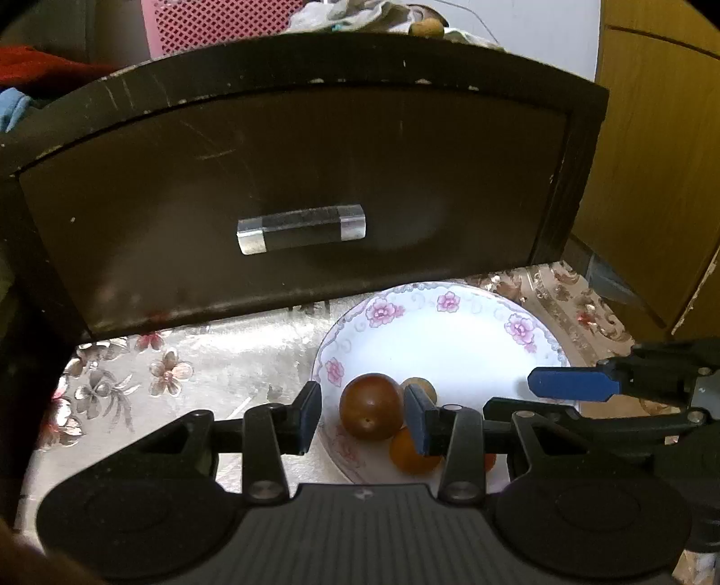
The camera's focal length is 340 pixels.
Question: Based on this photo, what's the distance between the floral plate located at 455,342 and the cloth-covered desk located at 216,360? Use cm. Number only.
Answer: 19.1

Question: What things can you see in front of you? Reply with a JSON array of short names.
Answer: ["white plate with pink flowers", "round brown object", "round orange objects", "small tan round object", "shiny floral table covering", "dark panel with a silver-ended handle", "pink perforated basket", "red cloth", "light blue cloth", "wooden cabinet", "black gripper"]

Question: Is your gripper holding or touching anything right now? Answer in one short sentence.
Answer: The gripper's fingers are open and don't appear to be holding anything.

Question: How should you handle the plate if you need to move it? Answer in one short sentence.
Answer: Grip it gently by the rim and keep it level so that the round things on it don't roll off.

